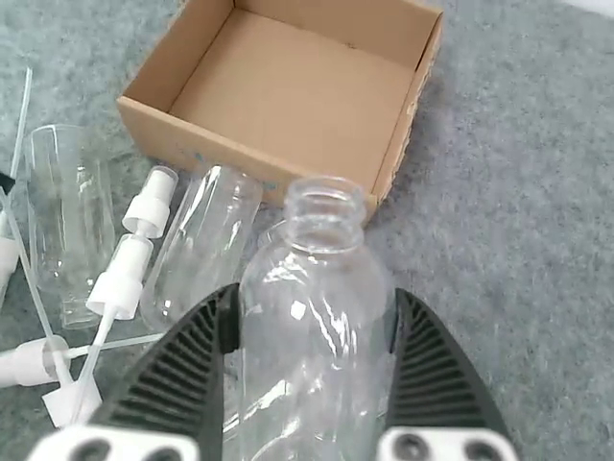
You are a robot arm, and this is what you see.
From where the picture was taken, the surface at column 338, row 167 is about 304 mm away.
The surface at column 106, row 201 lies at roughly 278 mm from the camera.
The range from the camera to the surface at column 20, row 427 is 222 mm.
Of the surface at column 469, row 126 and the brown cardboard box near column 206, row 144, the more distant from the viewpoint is the surface at column 469, row 126.
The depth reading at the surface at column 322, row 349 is 131 mm.
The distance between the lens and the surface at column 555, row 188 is 314 mm.
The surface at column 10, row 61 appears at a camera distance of 318 mm.
